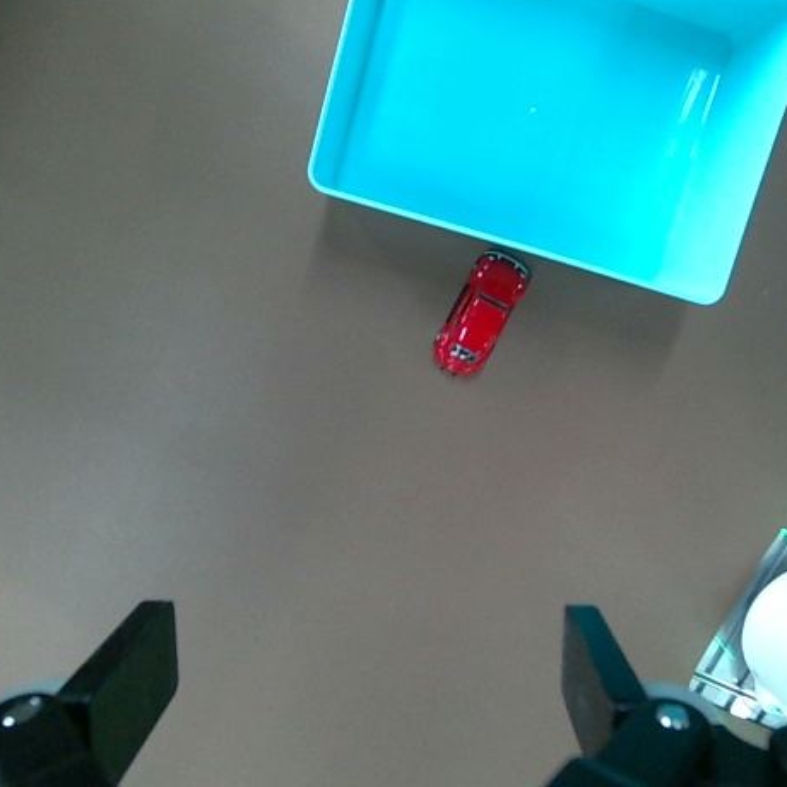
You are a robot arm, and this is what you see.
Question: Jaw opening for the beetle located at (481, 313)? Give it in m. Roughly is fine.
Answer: The beetle located at (481, 313) is roughly 0.04 m across.

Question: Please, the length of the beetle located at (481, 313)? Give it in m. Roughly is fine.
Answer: The longest side of the beetle located at (481, 313) is approximately 0.10 m.

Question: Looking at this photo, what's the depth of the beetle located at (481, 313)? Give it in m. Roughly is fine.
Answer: The scene depth at the beetle located at (481, 313) is 0.51 m.

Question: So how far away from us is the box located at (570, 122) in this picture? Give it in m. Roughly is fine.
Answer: Seen from the camera, the box located at (570, 122) lies at a depth of 0.51 m.

